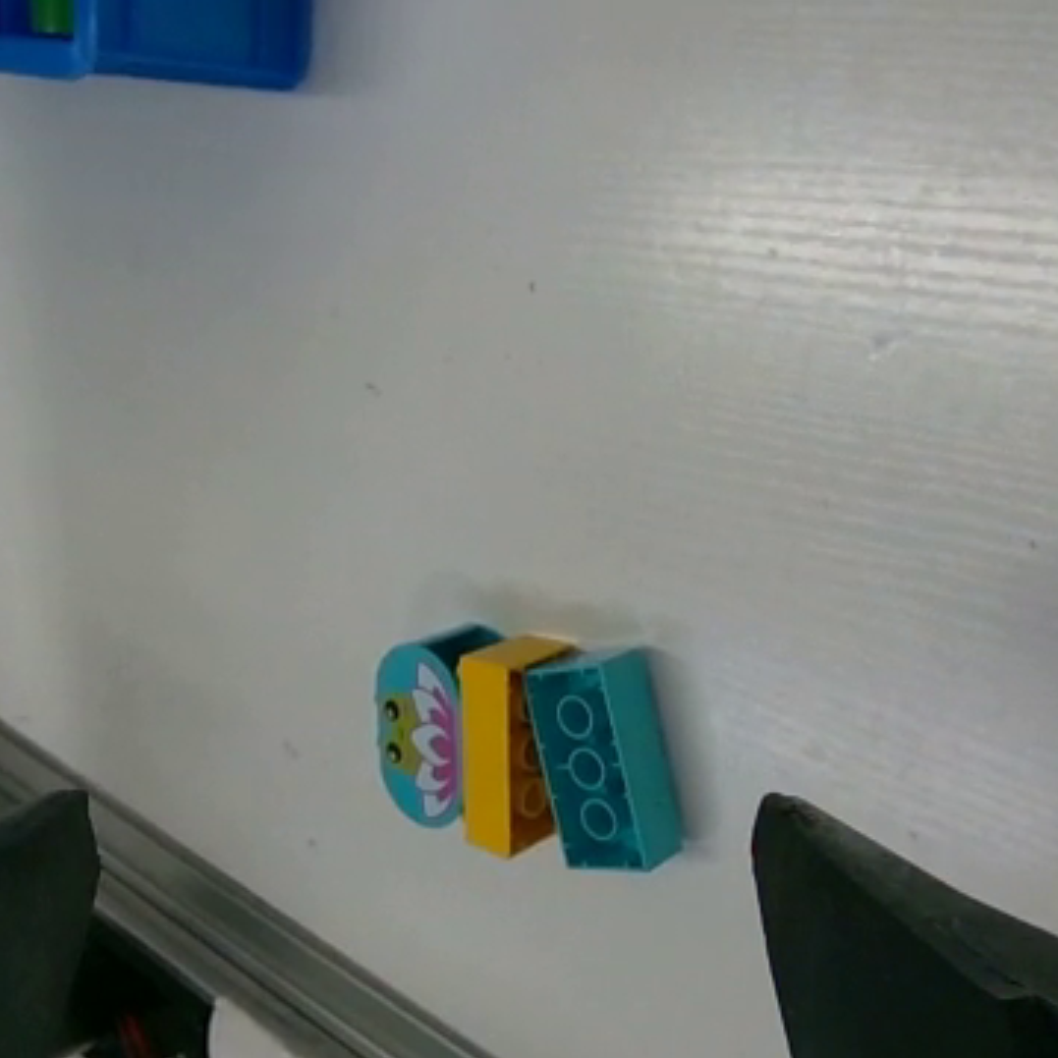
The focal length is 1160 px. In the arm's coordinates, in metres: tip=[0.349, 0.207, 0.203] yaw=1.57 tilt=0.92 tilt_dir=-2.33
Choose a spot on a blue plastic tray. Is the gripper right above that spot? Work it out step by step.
Blue plastic tray: pixel (234, 30)
Spot straight below the gripper: (970, 594)
Gap right in the image: about -0.227 m
Gap up in the image: about 0.149 m
Image right, in the arm's axes = (cos(yaw), sin(yaw)) = (cos(1.57), sin(1.57)) = (0.001, 1.000)
Image up, in the arm's axes = (-sin(yaw), cos(yaw)) = (-1.000, 0.001)
Move = gap right * image right + gap up * image up = -0.227 * (0.001, 1.000) + 0.149 * (-1.000, 0.001) = (-0.149, -0.227) m
Goal = tip + move = (0.349, 0.207) + (-0.149, -0.227) = (0.200, -0.020) m
Length of the move = sqrt((-0.149)^2 + (-0.227)^2) = 0.272 m
Lined up (within 0.02 m)? 0.272 >= 0.02, so no
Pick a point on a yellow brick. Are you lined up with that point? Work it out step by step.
Yellow brick: pixel (508, 800)
Spot straight below the gripper: (970, 594)
Gap right in the image: about -0.120 m
Gap up in the image: about -0.080 m
Image right, in the arm's axes = (cos(yaw), sin(yaw)) = (cos(1.57), sin(1.57)) = (0.001, 1.000)
Image up, in the arm's axes = (-sin(yaw), cos(yaw)) = (-1.000, 0.001)
Move = gap right * image right + gap up * image up = -0.120 * (0.001, 1.000) + (-0.080) * (-1.000, 0.001) = (0.080, -0.120) m
Goal = tip + move = (0.349, 0.207) + (0.080, -0.120) = (0.429, 0.087) m
Length of the move = sqrt(0.080^2 + (-0.120)^2) = 0.144 m
Lined up (within 0.02 m)? 0.144 >= 0.02, so no
